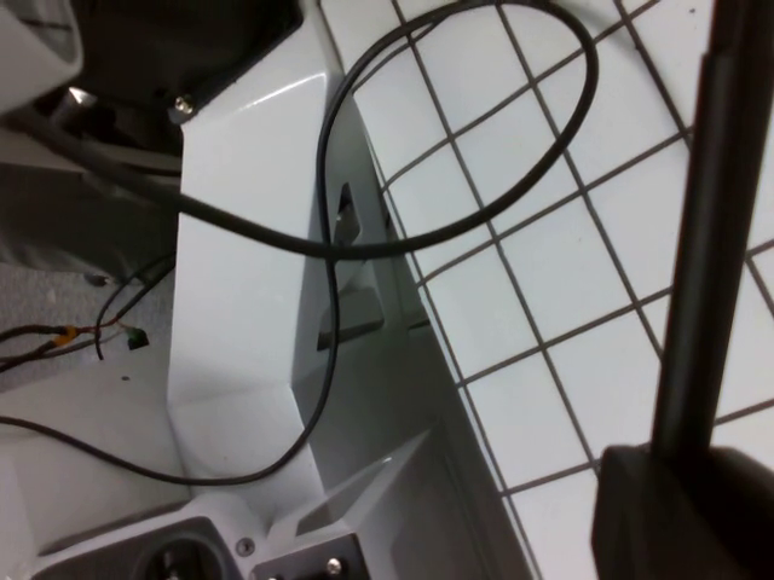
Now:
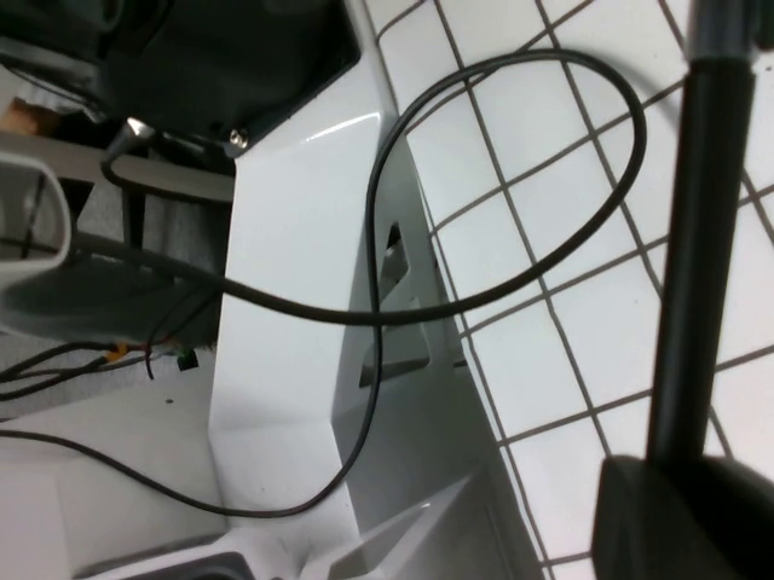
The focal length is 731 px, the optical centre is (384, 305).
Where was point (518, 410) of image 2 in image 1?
[474, 350]
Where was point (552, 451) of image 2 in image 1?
[506, 387]
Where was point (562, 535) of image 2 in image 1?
[520, 465]
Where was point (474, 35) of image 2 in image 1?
out of view
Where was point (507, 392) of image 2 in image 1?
[462, 334]
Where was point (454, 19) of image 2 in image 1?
out of view
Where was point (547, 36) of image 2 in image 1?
out of view
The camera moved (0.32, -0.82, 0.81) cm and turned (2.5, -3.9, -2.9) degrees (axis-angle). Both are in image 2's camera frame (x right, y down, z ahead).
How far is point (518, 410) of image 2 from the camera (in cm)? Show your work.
In image 1: (474, 350)
Lens distortion: small
Corrected for the turn = (474, 350) rotated by (-2.5, 3.9, 2.9) degrees = (522, 389)
Shift in y = 389 - 410 = -21 px
Pixels from centre = 389 - 305 = 84 px
Depth = (focal length * move down - pixels from centre * move ahead) / shift = (731 * (-0.82) - 84 * 0.81) / (-21) = (-599.42 - 68.04) / (-21) = -667.46 / (-21) = 31.8 cm
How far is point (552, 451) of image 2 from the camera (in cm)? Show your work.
In image 1: (506, 387)
Lens distortion: small
Corrected for the turn = (506, 387) rotated by (-2.5, 3.9, 2.9) degrees = (553, 428)
Shift in y = 428 - 451 = -23 px
Pixels from centre = 428 - 305 = 123 px
Depth = (focal length * move down - pixels from centre * move ahead) / shift = (731 * (-0.82) - 123 * 0.81) / (-23) = (-599.42 - 99.63) / (-23) = -699.05 / (-23) = 30.4 cm
